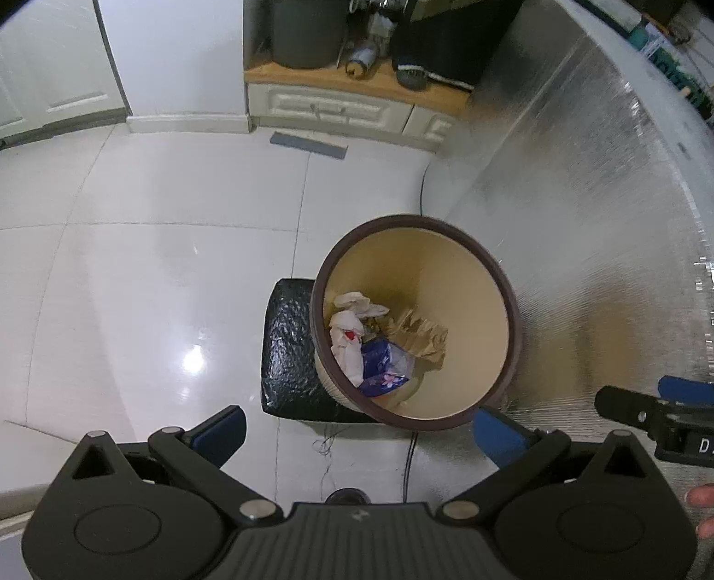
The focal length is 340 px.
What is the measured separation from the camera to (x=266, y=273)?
860mm

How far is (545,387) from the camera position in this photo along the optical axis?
15.31 inches

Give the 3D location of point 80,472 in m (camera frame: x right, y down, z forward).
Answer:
(-0.074, 0.045, 0.059)

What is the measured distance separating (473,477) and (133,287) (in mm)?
904

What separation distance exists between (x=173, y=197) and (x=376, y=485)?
956 mm

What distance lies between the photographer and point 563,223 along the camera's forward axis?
1.310 feet

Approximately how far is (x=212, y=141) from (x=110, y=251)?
462mm

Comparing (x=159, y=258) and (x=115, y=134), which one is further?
(x=115, y=134)

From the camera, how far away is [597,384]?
0.301m

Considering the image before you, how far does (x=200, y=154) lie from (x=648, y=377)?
1159 millimetres

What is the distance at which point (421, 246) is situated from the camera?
17.05 inches

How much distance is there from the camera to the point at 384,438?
772 millimetres

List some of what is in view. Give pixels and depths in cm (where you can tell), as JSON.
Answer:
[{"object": "round bin", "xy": [507, 287], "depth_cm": 38.9}, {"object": "tall silvery panel", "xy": [590, 223], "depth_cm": 34.6}, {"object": "pale tiled floor", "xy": [153, 250], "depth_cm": 82.0}, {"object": "thin dark cord", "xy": [409, 453]}]

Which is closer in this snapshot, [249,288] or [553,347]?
[553,347]

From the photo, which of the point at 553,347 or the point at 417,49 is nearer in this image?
the point at 553,347

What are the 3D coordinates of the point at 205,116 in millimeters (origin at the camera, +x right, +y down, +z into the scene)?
(-475, -563, 917)

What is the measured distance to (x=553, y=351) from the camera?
15.35 inches

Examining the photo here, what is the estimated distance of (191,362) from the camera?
29.46 inches
